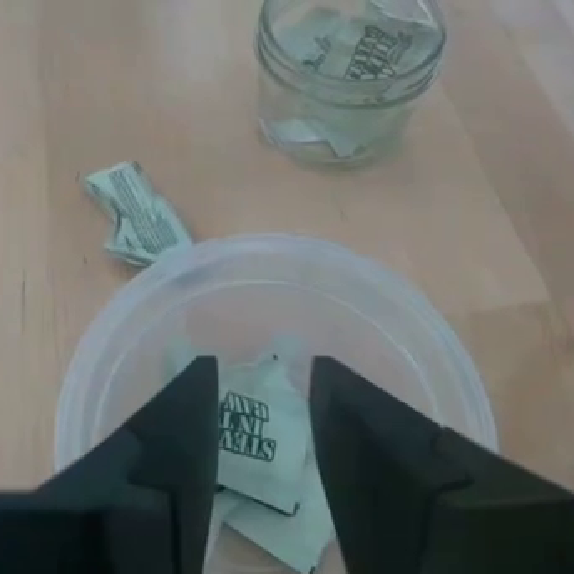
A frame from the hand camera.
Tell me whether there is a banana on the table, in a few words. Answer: No, there isn't.
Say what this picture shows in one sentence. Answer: A dark two-fingered gripper reaches over a round translucent container holding pale green packets, with a glass jar of similar packets and a crumpled packet nearby on a wooden surface.
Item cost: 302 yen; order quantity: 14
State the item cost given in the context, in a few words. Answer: 302 yen
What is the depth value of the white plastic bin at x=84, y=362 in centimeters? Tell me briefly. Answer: Estimated at 14.7 centimeters.
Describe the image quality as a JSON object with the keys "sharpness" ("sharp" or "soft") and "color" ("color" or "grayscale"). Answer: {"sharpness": "soft", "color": "color"}
